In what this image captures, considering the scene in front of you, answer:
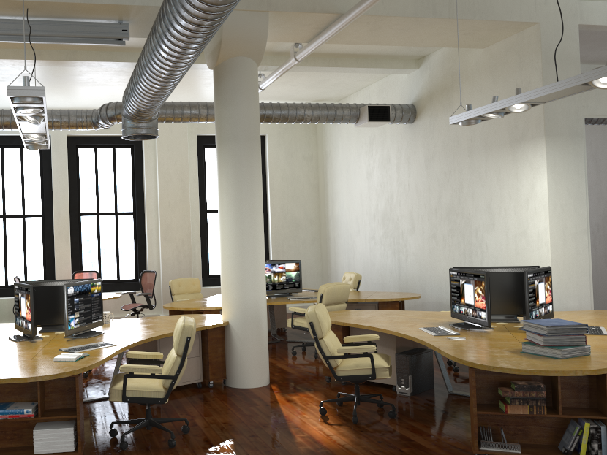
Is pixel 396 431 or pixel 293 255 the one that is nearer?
pixel 396 431

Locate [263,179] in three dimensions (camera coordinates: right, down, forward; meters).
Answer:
(-0.90, -1.08, 14.50)

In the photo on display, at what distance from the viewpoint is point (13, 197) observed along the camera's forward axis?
59.0 feet

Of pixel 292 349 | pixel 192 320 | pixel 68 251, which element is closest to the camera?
pixel 192 320

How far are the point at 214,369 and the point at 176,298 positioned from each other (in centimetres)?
386

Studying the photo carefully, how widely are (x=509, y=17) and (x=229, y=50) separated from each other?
11.3ft

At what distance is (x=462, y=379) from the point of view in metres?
7.63

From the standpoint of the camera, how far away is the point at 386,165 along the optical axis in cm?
1191

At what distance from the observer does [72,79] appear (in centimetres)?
1038

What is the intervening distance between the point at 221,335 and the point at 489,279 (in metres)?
2.90

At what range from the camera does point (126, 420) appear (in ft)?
19.3

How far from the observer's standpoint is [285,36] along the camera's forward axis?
807cm

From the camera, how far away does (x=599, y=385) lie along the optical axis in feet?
16.1

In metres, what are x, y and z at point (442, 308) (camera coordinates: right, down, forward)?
(2.09, 1.25, 10.45)

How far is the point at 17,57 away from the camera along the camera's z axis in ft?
28.1

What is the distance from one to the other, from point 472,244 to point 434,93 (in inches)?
96.9

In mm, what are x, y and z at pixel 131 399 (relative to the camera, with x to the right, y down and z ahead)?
(-1364, 1377, 5013)

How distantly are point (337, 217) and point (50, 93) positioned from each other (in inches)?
247

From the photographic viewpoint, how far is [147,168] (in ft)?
43.9

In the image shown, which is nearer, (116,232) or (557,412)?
(557,412)

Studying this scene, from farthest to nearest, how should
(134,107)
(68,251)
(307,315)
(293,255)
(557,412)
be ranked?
(293,255) → (68,251) → (134,107) → (307,315) → (557,412)

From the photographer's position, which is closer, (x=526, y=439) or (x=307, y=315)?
(x=526, y=439)

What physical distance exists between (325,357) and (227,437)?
1.14m
